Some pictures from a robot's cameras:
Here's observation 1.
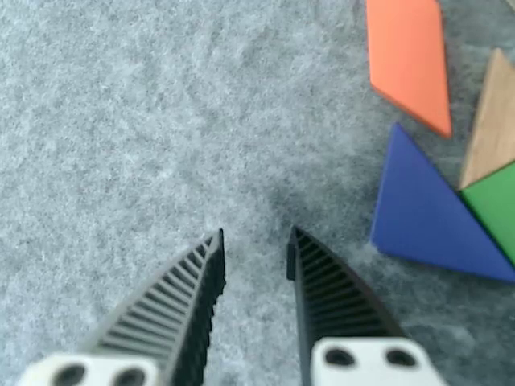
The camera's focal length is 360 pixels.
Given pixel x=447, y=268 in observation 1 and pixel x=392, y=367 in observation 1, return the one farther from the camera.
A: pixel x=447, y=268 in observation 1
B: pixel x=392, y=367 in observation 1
A
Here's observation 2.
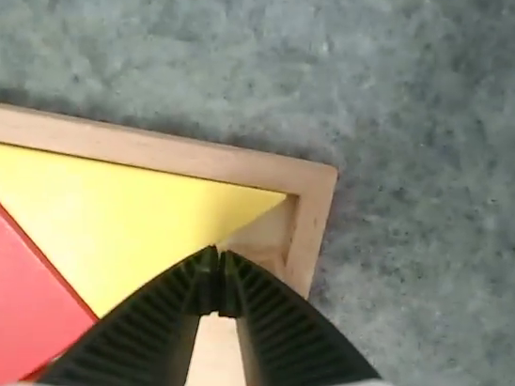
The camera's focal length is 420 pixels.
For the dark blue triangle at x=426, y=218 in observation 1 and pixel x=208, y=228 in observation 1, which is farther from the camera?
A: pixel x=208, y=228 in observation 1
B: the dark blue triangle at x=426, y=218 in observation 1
A
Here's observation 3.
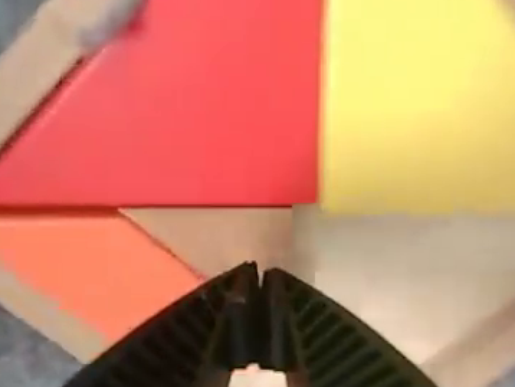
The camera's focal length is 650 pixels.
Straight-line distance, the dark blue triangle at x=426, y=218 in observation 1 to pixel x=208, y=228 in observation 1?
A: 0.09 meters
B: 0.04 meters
A
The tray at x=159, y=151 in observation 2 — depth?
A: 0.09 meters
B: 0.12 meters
B
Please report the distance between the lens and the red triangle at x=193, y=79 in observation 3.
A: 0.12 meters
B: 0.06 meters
A
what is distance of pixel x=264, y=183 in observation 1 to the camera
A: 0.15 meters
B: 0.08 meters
A
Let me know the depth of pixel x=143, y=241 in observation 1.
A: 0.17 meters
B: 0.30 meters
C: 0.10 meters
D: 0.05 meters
A
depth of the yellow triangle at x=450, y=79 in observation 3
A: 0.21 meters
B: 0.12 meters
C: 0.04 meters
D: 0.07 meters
B
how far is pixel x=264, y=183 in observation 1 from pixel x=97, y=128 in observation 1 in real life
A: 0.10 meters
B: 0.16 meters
A
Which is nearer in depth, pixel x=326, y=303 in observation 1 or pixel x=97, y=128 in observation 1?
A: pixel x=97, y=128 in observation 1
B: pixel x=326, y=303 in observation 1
B
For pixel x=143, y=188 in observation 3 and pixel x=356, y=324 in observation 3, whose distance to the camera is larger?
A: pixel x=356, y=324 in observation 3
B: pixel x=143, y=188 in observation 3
B
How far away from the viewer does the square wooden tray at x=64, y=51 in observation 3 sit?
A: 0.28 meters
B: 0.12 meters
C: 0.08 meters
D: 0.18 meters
B
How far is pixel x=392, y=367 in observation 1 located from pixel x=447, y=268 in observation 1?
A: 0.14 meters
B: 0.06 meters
B
